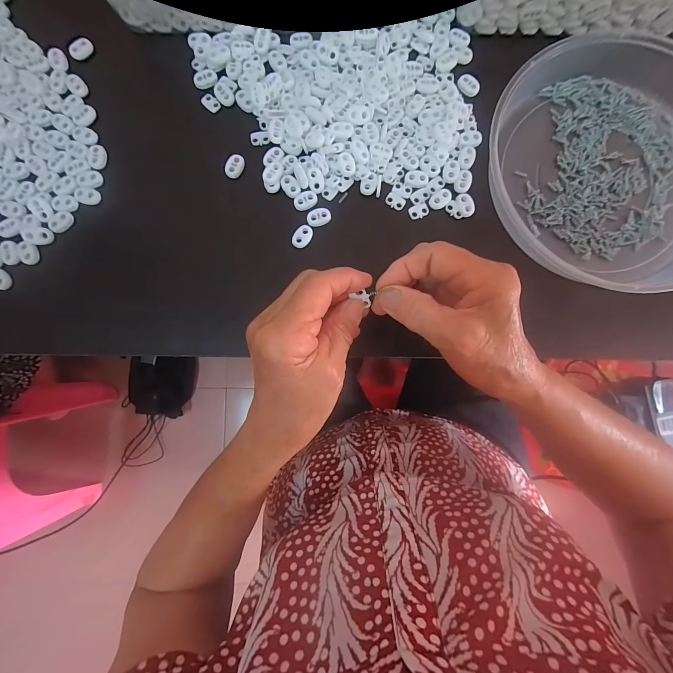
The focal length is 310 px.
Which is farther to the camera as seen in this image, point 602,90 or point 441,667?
point 602,90

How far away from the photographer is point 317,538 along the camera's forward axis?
22.7 cm

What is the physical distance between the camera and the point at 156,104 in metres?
0.372

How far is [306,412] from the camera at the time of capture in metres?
0.181

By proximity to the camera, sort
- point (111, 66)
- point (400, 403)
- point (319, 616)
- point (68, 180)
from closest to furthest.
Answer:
1. point (319, 616)
2. point (68, 180)
3. point (111, 66)
4. point (400, 403)

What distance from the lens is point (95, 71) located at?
31.5 centimetres

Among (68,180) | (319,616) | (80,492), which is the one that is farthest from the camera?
(80,492)

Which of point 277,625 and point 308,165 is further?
point 308,165

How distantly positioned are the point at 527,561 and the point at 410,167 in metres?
0.320

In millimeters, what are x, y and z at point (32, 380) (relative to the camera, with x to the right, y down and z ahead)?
(-769, 110, 787)

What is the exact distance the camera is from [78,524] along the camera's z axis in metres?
1.449

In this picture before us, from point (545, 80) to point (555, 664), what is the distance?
453 millimetres

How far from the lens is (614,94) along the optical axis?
30.9 centimetres

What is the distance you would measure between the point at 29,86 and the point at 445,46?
15.97 inches

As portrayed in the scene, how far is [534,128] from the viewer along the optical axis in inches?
11.99

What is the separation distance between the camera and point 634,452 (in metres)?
0.215

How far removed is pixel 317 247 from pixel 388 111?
150 mm

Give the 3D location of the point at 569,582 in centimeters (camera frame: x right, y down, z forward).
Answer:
(14.1, 14.9, 18.7)

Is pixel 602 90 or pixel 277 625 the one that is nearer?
pixel 277 625

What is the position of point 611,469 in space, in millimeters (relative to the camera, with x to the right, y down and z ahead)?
(194, 93, 219)

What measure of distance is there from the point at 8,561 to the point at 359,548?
1.810 m

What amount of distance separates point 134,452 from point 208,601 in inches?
36.34

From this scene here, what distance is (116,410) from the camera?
39.92 inches
